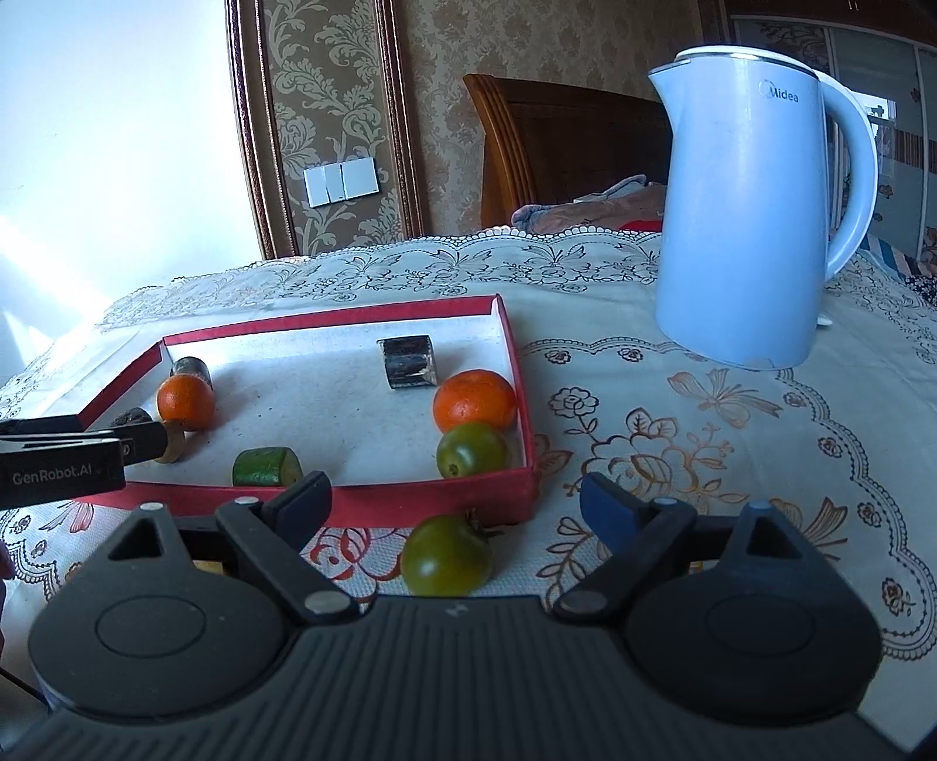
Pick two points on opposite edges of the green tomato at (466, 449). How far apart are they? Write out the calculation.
True span ≈ 3.3 cm
Edge pixels: (436, 455), (506, 442)
Span in the image = √((506 - 436)² + (455 - 442)²) = 71 px
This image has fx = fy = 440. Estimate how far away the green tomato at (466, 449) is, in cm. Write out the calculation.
Distance = focal length × true span / span in the image = 440 × 3.3 / 71 = 20.5 cm
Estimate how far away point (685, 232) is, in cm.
27.9
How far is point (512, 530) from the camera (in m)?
0.183
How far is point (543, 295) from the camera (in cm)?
40.7
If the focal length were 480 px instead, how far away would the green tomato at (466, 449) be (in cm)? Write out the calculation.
Distance = focal length × true span / span in the image = 480 × 3.3 / 71 = 22.3 cm
